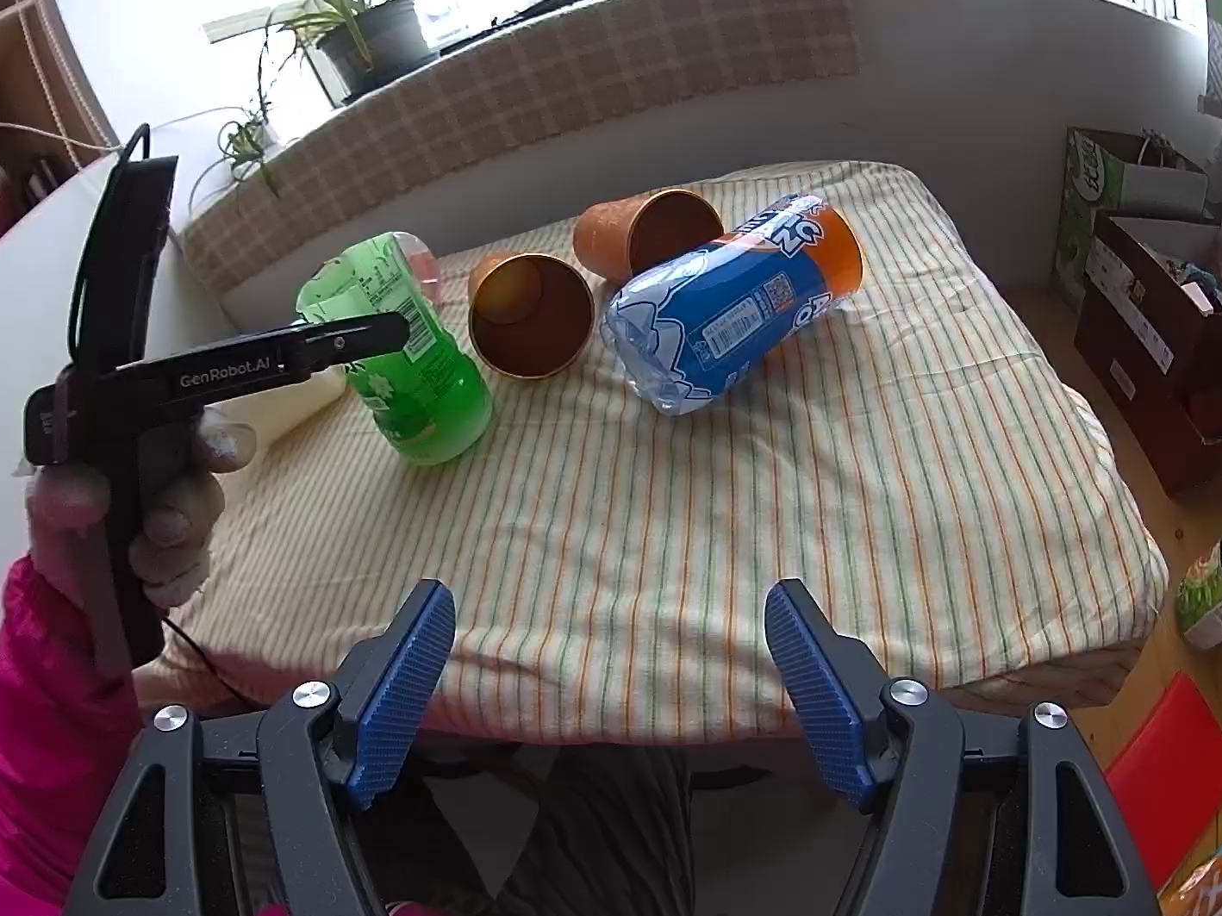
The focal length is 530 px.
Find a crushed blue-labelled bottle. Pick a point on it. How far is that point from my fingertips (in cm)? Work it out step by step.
Where the fingertips would meet: at (615, 594), depth ≈ 12.9 cm
Crushed blue-labelled bottle: at (689, 323), depth ≈ 21.0 cm
Forward = object depth − fingertip depth = 21.0 − 12.9 = 8.1 cm
Right of the fingertips ≈ 3.1 cm
Down from the fingertips ≈ -8.7 cm
Straight-line distance = √(forward² + right² + down²) = √(8.1² + 3.1² + (-8.7)²) = 12.3 cm
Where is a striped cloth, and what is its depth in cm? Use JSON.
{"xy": [905, 459], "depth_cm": 19.6}
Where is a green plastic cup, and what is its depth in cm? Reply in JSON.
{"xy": [427, 393], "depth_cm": 25.6}
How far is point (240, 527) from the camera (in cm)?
32.1
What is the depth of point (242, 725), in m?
0.065
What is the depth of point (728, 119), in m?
0.465
